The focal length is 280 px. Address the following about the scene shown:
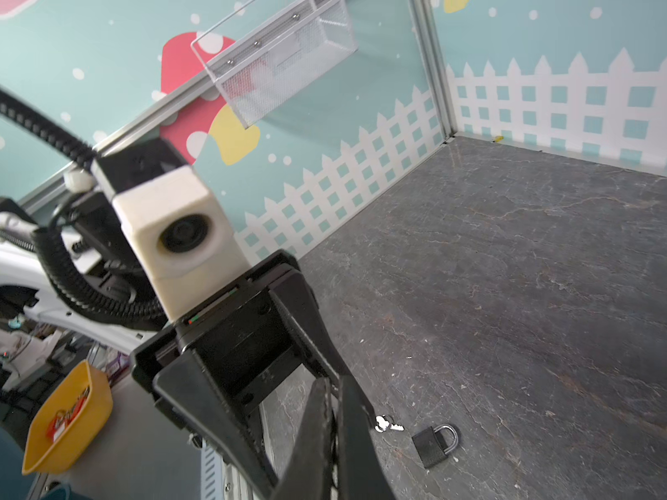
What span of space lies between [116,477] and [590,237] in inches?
35.31

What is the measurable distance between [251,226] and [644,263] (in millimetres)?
719

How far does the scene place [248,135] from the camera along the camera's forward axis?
24.88 inches

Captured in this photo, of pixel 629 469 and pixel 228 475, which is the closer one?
pixel 629 469

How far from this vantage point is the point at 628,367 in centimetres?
30.4

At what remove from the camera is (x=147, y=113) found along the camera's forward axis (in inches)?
20.78

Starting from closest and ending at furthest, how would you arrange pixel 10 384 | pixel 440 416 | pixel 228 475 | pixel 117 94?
pixel 440 416
pixel 228 475
pixel 117 94
pixel 10 384

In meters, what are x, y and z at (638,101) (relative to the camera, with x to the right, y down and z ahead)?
(0.472, -0.216, 0.422)

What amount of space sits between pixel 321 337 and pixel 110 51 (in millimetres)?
649

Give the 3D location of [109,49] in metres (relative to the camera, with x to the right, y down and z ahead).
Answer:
(-0.401, -0.337, 0.490)

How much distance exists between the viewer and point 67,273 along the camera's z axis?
5.47 inches

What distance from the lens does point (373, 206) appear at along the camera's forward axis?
0.730 metres

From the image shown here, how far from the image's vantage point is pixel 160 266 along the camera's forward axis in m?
0.107

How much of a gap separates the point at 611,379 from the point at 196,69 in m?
0.776

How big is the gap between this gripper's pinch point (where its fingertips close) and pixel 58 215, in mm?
141

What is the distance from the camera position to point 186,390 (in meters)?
0.127

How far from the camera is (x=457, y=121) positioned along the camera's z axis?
0.789 m

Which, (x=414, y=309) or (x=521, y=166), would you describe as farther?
(x=521, y=166)

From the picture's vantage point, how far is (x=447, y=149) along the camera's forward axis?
736 mm

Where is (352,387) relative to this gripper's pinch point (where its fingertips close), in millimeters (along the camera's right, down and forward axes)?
(6, -7, -7)

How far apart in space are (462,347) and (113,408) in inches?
31.27

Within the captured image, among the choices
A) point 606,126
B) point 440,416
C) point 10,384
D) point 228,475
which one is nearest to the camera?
point 440,416

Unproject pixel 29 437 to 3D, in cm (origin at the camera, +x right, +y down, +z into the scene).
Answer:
(-68.7, 39.7, 65.1)

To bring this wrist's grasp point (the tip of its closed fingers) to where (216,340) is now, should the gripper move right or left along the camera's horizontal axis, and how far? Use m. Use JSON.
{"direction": "left", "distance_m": 0.060}

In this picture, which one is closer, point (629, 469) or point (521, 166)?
point (629, 469)

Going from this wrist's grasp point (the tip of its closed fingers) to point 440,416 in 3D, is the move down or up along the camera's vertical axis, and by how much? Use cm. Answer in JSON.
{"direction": "down", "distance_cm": 14.8}

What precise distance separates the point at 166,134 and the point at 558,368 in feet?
2.442
